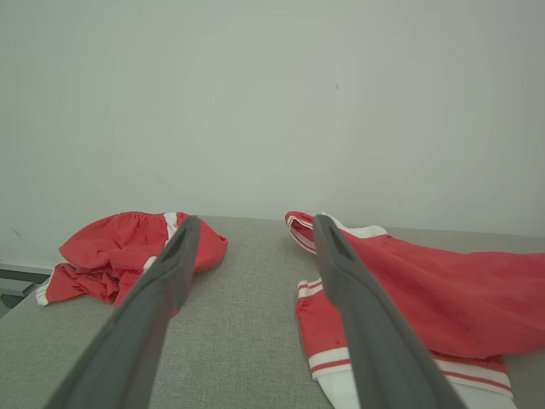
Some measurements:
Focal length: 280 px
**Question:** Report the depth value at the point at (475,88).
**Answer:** The camera is 601 mm from the point at (475,88).

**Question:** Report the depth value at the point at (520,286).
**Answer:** The camera is 299 mm from the point at (520,286).

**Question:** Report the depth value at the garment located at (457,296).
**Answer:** The camera is 249 mm from the garment located at (457,296).

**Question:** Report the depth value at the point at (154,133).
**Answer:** The camera is 636 mm from the point at (154,133).

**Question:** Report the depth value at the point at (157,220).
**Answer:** The camera is 414 mm from the point at (157,220).

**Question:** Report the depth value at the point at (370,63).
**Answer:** The camera is 591 mm from the point at (370,63).

